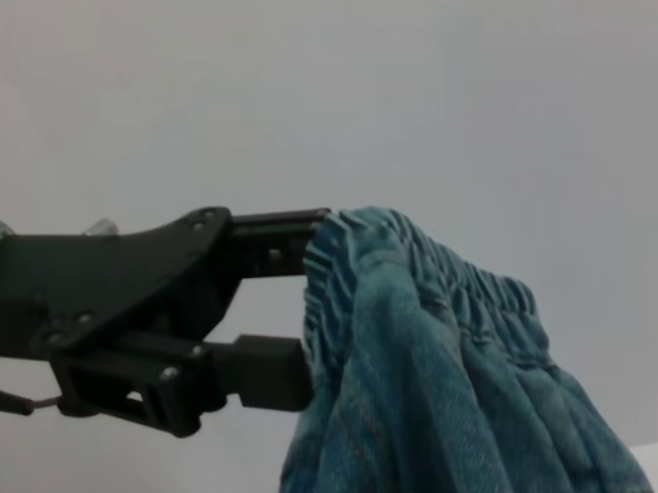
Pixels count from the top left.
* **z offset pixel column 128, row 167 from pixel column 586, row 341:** 0.136 metres
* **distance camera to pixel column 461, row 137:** 0.499 metres
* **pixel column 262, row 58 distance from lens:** 0.550 metres
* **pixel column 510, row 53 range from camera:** 0.462 metres
